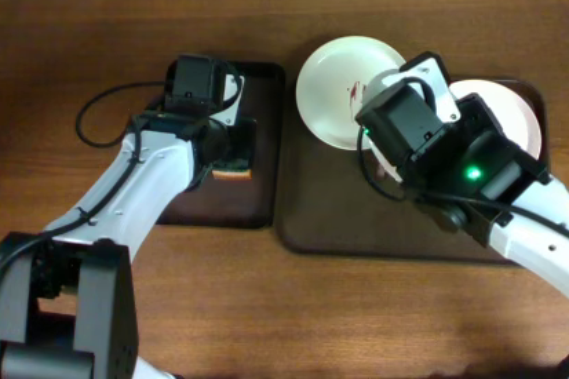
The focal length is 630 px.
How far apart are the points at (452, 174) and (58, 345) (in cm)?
32.2
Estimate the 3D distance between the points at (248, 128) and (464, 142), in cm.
35.2
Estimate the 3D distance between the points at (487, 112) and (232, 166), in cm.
34.8
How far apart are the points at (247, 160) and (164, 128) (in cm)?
20.2
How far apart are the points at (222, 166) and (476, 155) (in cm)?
40.9
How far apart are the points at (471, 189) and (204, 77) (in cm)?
34.6
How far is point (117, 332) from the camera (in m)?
0.46
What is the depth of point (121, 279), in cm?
45.6
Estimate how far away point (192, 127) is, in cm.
63.6
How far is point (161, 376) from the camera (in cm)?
65.2
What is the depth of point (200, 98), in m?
0.70
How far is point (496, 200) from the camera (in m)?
0.48
